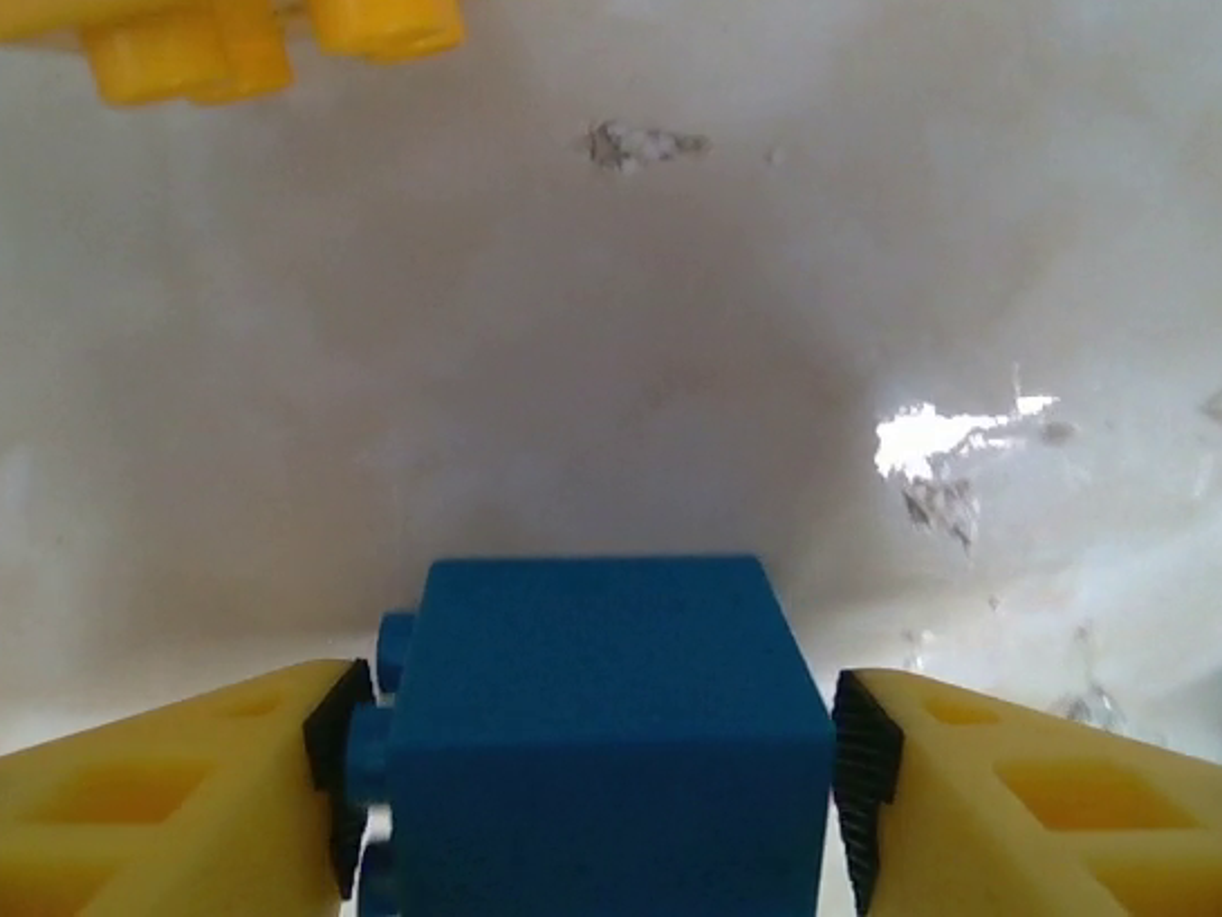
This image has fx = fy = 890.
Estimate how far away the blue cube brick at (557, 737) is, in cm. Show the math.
Actual span ≈ 3.8 cm
Opposite edges: (386, 737), (832, 737)
Span in pixels = 832 − 386 = 446 px
Distance = focal length × actual span / span in pixels = 890 × 3.8 / 446 = 7.6 cm
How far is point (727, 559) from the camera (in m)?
0.103
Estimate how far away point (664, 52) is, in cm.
8.7
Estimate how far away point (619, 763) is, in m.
0.074
